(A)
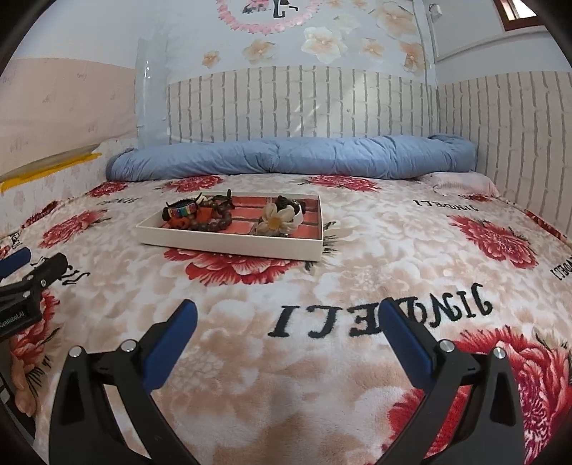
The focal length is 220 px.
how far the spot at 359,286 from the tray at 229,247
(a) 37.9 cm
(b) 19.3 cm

b

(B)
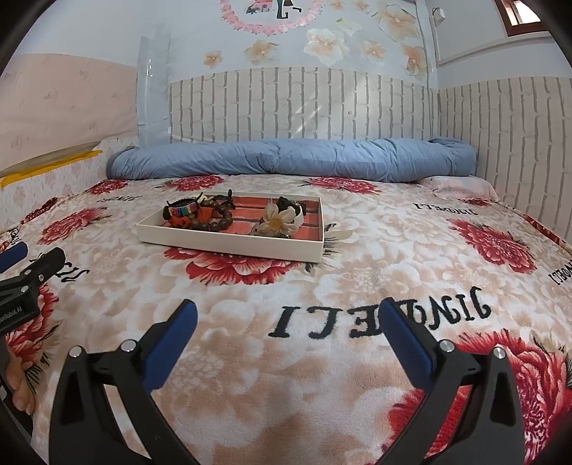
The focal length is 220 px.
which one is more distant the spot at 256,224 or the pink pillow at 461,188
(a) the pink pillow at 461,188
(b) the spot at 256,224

a

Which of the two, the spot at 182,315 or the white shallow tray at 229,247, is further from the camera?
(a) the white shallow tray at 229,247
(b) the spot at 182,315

a

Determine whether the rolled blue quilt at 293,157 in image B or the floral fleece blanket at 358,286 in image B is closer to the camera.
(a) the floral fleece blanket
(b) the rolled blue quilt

a

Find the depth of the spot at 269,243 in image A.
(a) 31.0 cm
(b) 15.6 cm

a

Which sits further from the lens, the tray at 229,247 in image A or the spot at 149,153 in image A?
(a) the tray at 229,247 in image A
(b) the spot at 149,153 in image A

b

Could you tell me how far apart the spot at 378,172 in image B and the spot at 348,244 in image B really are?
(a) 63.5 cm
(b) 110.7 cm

a

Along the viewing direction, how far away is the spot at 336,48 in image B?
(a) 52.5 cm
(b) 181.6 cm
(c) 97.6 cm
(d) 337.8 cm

c

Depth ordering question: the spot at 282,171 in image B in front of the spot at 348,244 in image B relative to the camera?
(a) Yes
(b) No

b

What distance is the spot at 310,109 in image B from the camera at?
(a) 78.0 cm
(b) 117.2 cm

b

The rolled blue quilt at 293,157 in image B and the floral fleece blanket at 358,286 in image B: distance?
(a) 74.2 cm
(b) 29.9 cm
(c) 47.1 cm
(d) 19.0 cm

a

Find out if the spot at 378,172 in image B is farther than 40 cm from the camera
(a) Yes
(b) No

a

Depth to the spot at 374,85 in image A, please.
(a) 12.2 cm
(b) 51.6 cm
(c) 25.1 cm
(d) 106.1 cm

d

